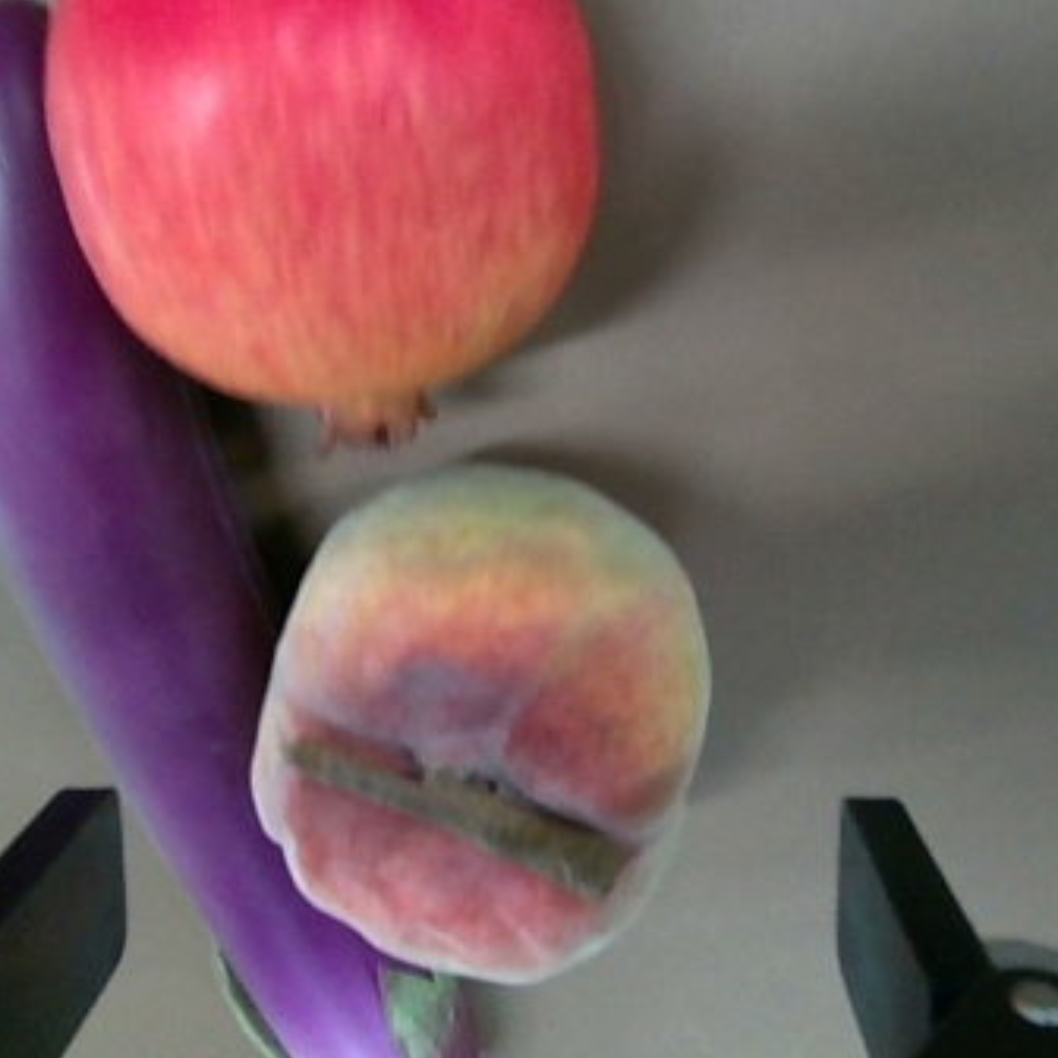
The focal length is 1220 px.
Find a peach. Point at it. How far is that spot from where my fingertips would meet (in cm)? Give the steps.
Where the fingertips would meet: at (491, 826), depth ≈ 16.4 cm
Peach: at (483, 716), depth ≈ 17.1 cm
Forward = object depth − fingertip depth = 17.1 − 16.4 = 0.7 cm
Right of the fingertips ≈ -0.2 cm
Down from the fingertips ≈ -1.3 cm
Distance = √(forward² + right² + down²) = √(0.7² + (-0.2)² + (-1.3)²) = 1.5 cm
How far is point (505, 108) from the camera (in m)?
0.15
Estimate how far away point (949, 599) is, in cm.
22.3
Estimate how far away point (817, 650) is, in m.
0.23
